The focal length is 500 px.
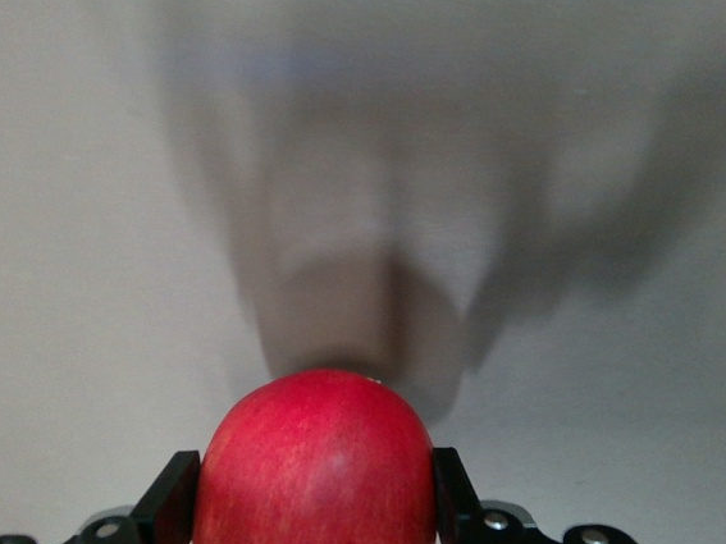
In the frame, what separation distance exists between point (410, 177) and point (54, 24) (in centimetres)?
10.5

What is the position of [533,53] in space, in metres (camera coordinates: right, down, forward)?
(0.039, -0.050, 0.116)

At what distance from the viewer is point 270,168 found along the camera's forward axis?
144 millimetres

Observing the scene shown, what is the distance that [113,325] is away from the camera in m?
0.19

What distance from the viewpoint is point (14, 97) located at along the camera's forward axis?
0.15 meters

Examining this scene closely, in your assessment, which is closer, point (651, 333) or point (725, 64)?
point (725, 64)

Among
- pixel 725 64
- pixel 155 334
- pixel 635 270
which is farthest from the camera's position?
pixel 155 334

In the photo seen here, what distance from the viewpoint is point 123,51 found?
13.4cm

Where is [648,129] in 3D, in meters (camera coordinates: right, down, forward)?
(0.068, -0.034, 0.120)

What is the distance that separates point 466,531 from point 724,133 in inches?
4.27

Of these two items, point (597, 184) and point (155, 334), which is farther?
point (155, 334)

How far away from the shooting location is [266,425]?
13.3 centimetres

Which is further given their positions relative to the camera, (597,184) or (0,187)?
(0,187)

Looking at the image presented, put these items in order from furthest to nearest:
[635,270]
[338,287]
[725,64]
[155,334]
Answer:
1. [155,334]
2. [338,287]
3. [635,270]
4. [725,64]

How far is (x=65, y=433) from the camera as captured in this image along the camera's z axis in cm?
23.3

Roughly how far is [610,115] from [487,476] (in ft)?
0.46

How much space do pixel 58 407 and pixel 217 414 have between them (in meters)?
0.08

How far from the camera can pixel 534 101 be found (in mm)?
122

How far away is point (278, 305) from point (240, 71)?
0.08m

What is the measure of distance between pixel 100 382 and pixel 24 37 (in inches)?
5.31

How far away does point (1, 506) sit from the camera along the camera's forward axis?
0.950ft

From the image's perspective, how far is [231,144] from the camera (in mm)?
142

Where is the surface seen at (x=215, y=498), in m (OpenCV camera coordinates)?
(-0.039, 0.060, 0.128)
